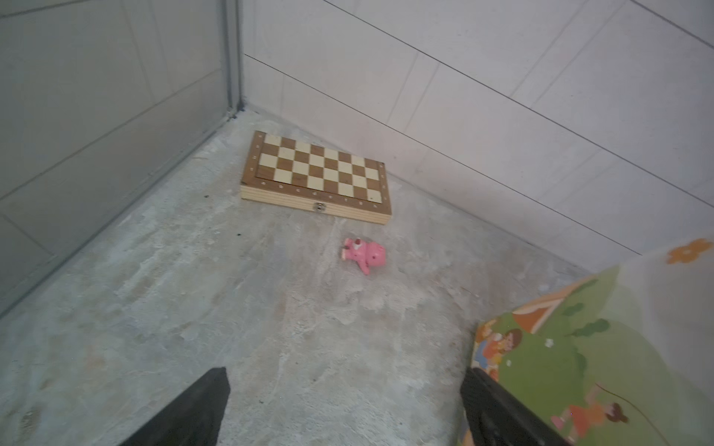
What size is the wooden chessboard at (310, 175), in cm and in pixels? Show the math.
Physical span ≈ 23.6 cm
Opposite edges: (246, 164), (388, 190)
Span in the image = √((388 - 246)² + (190 - 164)²) = 144 px
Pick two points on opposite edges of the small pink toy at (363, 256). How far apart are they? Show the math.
Physical span ≈ 6.6 cm
Opposite edges: (341, 252), (385, 261)
Span in the image = √((385 - 341)² + (261 - 252)²) = 45 px
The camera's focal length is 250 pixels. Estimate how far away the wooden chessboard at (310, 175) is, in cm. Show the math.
Distance from the camera = focal length · physical span / span in the image = 250 · 23.6 / 144 = 41.0 cm
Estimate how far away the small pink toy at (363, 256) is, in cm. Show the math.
Distance from the camera = focal length · physical span / span in the image = 250 · 6.6 / 45 = 36.7 cm
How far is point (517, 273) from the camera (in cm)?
47.6
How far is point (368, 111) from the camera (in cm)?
47.3
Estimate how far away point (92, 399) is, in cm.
22.3
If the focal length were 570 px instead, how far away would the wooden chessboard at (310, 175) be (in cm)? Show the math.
Distance from the camera = focal length · physical span / span in the image = 570 · 23.6 / 144 = 93.4 cm
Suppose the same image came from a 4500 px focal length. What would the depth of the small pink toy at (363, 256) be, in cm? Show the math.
Distance from the camera = focal length · physical span / span in the image = 4500 · 6.6 / 45 = 660.0 cm
